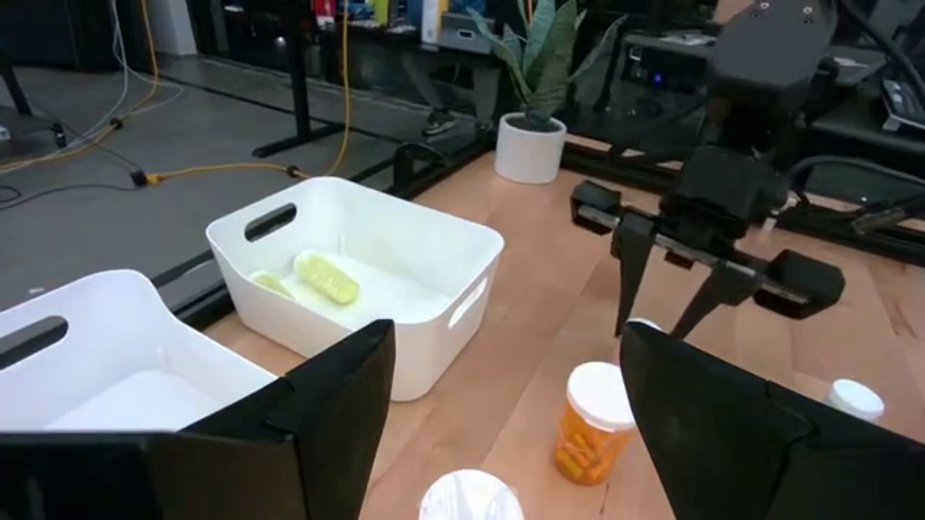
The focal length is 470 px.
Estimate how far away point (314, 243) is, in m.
0.440
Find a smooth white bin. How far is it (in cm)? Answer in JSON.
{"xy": [419, 254], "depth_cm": 41.6}
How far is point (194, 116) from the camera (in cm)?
321.2
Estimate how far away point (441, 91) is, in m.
2.774
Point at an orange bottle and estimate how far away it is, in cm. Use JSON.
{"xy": [596, 425], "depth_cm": 25.0}
